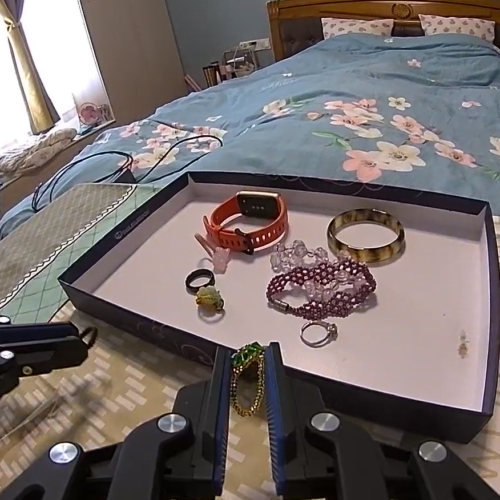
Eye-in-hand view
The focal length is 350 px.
Do you know how wide the orange watch is, in cm?
Answer:
about 7 cm
Between the tray located at (396, 369) and the orange watch, which is further from where the shot was taken?
Answer:
the orange watch
